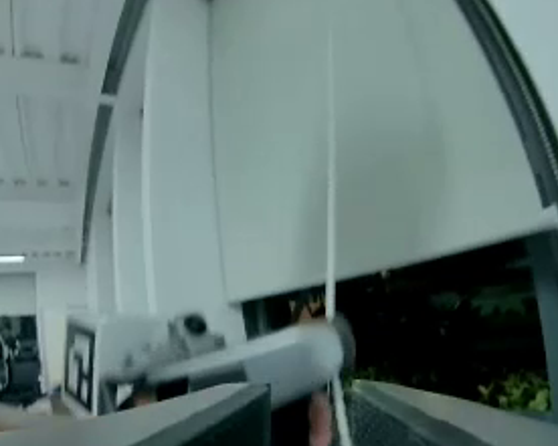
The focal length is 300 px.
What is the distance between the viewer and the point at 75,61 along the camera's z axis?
5.681ft

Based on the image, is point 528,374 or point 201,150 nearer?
point 528,374

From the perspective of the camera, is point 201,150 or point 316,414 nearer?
point 316,414

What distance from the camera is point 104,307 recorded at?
2957 millimetres

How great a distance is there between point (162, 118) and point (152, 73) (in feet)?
0.57

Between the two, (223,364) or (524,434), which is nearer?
(524,434)

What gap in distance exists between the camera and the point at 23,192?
3.08 metres

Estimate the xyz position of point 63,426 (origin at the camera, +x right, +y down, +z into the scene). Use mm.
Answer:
(-59, 53, 64)

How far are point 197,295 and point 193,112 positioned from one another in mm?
581

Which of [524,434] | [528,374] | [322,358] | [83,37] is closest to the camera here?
[524,434]

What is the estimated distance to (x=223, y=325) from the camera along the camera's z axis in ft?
2.64

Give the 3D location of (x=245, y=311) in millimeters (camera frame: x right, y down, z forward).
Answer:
(-97, 253, 853)

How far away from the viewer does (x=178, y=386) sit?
137 mm

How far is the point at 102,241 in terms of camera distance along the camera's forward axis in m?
3.21

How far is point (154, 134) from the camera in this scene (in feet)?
2.82

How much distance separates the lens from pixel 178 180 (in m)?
0.86

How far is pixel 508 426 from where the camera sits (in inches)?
2.30

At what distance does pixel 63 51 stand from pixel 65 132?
3.135 ft

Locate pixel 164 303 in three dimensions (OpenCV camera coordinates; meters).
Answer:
(-0.288, 0.200, 0.735)

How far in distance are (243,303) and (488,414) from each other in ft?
2.70

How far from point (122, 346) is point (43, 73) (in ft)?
7.67

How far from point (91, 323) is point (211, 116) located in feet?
3.08

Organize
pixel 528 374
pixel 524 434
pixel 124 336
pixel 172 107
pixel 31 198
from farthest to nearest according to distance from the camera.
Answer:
pixel 31 198 > pixel 172 107 > pixel 528 374 > pixel 124 336 > pixel 524 434
